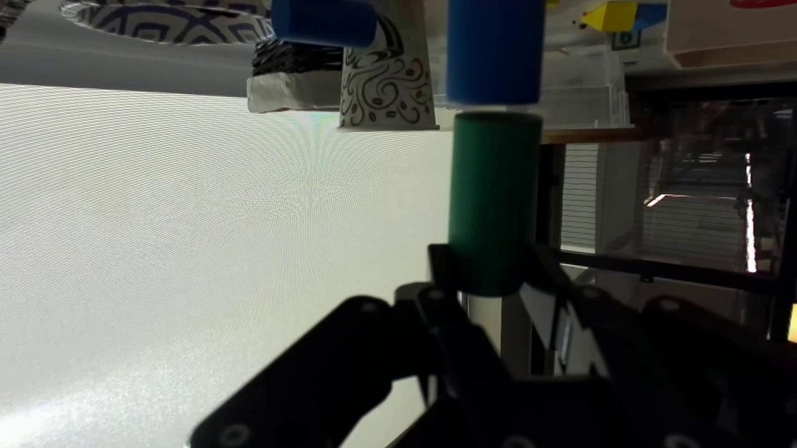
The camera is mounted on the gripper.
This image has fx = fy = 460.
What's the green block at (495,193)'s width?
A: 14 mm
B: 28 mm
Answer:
B
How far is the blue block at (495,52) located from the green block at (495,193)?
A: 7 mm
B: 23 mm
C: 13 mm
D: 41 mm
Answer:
D
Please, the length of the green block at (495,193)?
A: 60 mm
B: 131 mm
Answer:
A
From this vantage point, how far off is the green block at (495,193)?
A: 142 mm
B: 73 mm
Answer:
A
